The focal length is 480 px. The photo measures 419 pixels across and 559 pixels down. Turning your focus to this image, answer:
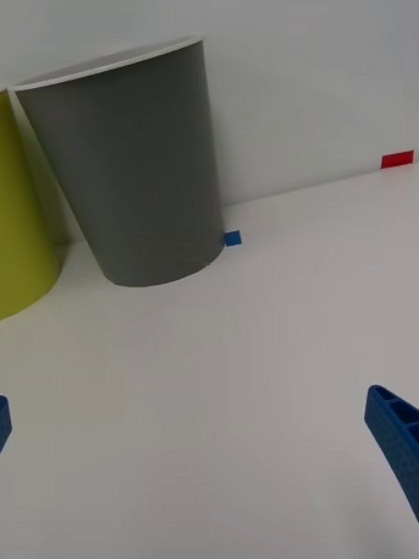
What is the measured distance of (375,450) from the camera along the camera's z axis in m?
0.299

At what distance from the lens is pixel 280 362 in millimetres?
384

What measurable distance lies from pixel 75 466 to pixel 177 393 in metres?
0.092

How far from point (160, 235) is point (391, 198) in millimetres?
295

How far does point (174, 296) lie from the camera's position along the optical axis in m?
0.502

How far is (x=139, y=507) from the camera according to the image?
29.7 cm

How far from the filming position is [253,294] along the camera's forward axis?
476 millimetres

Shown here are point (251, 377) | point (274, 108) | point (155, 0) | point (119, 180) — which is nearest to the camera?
point (251, 377)

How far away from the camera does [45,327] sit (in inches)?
19.82

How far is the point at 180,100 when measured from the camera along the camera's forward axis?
1.434ft

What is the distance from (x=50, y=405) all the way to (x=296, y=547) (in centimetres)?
22.7

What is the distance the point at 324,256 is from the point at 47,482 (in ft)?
1.105

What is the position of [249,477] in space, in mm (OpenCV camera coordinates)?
(25, 123, 301)

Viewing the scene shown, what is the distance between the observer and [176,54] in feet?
1.357

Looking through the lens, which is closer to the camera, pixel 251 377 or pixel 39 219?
pixel 251 377

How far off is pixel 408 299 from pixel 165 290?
0.238 metres

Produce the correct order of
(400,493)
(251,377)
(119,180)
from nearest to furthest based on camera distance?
1. (400,493)
2. (251,377)
3. (119,180)

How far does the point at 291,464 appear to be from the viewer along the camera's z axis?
0.303 m

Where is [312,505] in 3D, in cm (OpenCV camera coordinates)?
(5.8, 12.8, 27.7)

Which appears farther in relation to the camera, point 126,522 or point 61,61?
point 61,61

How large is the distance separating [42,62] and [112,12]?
0.104m

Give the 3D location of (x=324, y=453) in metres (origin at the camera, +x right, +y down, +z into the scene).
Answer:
(0.072, 0.109, 0.306)

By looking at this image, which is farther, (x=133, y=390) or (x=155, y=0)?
(x=155, y=0)
